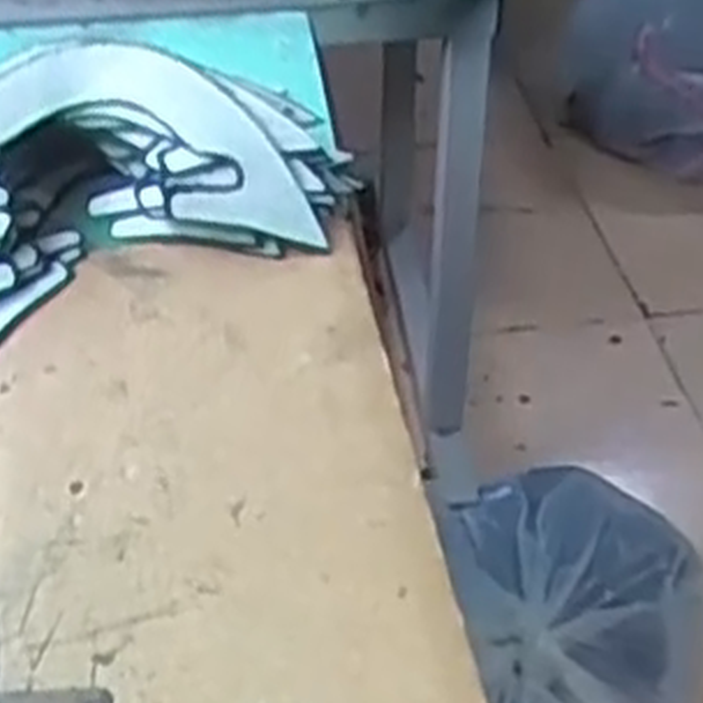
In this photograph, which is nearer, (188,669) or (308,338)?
(188,669)

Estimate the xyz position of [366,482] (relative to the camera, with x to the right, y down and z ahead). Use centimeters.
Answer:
(0.7, 5.9, 59.2)

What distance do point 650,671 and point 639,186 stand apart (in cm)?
105.6

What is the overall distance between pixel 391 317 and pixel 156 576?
1.36m

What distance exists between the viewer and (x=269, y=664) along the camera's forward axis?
0.52 meters

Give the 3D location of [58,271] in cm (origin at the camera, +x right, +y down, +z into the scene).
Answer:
(-16.2, -4.4, 71.6)

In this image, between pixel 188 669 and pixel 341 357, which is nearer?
pixel 188 669

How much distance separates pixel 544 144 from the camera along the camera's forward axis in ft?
7.63

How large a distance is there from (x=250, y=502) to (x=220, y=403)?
0.07 meters

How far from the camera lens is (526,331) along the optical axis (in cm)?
179.9

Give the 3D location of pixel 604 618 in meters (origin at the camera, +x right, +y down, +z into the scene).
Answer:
(0.256, 0.272, 1.340)

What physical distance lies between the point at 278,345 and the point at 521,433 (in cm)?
107.9

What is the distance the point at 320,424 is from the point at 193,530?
8.7 cm

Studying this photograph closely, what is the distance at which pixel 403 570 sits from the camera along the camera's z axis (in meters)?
0.55

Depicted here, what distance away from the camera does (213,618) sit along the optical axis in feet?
1.77

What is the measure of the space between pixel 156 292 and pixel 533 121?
177.6cm

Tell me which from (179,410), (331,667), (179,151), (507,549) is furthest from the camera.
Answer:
(507,549)

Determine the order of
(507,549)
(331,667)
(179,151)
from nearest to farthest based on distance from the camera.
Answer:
(331,667) < (179,151) < (507,549)

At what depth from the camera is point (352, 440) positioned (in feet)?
2.01

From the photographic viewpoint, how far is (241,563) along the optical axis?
0.56 metres

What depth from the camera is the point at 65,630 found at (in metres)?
0.54

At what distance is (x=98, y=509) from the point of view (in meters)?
0.58

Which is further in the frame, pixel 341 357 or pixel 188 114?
pixel 188 114
